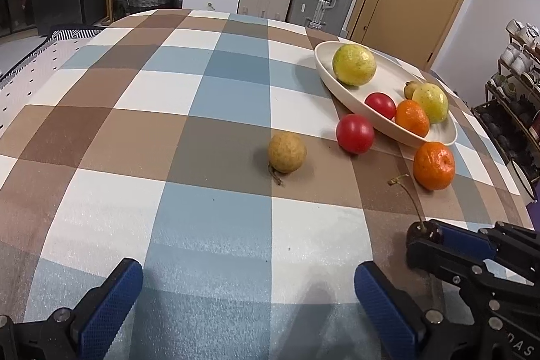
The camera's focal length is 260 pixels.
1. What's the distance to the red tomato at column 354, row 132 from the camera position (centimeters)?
17.4 centimeters.
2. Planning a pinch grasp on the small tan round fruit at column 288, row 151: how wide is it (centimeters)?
2.4 centimeters.
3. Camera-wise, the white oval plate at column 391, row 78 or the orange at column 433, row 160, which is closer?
The orange.
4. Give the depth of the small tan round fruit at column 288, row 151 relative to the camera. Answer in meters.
0.150 meters.
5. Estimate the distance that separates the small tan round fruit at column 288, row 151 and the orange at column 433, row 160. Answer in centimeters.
12.7 centimeters.
